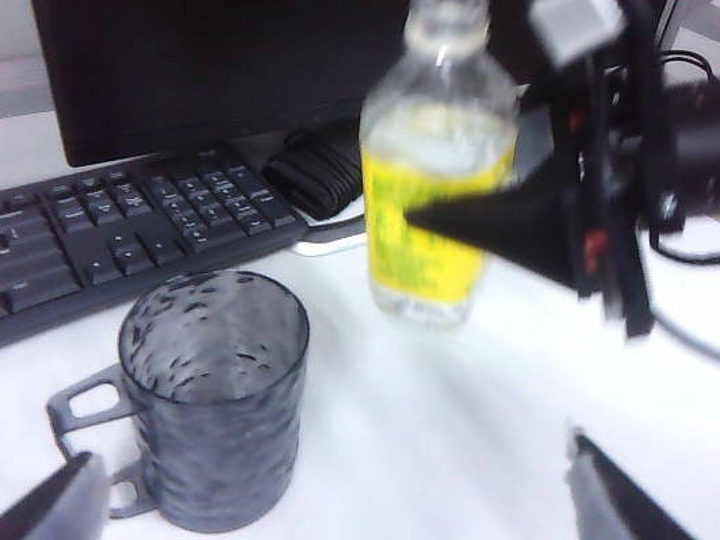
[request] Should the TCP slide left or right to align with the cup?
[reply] Easy: left.
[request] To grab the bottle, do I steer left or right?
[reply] From what I can see, right.
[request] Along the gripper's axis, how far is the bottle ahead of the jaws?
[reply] Roughly 16.6 centimetres.
